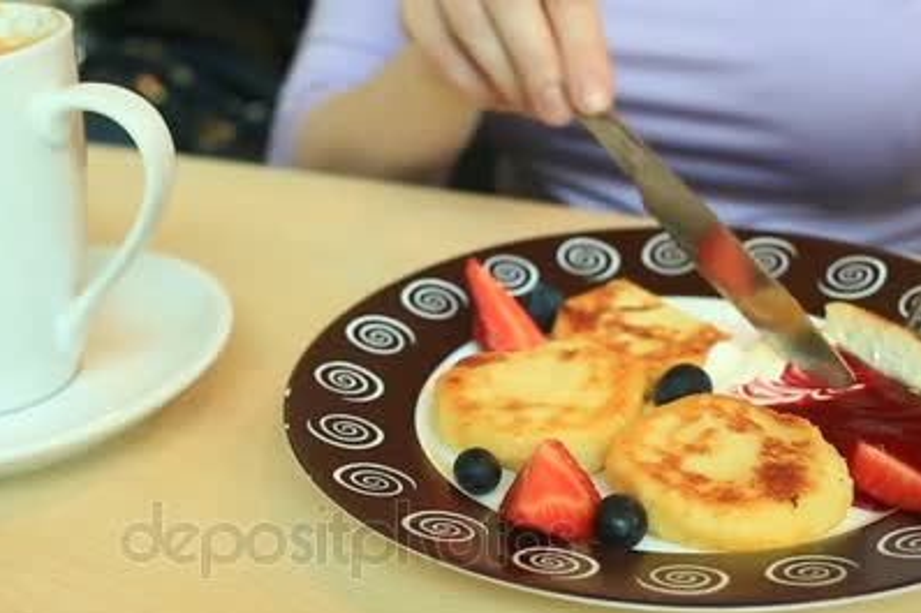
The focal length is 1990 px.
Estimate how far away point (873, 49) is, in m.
0.833
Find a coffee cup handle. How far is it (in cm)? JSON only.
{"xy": [151, 167], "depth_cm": 59.9}
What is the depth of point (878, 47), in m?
0.833
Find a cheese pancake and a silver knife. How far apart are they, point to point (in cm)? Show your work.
Cheese pancake: at (730, 475), depth ~ 56.5 cm
Silver knife: at (732, 264), depth ~ 65.6 cm
Offset in the image plane ~ 6.8 cm
Depth offset = 65.6 - 56.5 = 9.1 cm
Distance = sqrt(offset in the image plane**2 + depth offset**2) = sqrt(6.8**2 + 9.1**2) = 11.4 cm
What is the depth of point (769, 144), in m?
0.870
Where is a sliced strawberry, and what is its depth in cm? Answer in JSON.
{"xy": [551, 496], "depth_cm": 55.1}
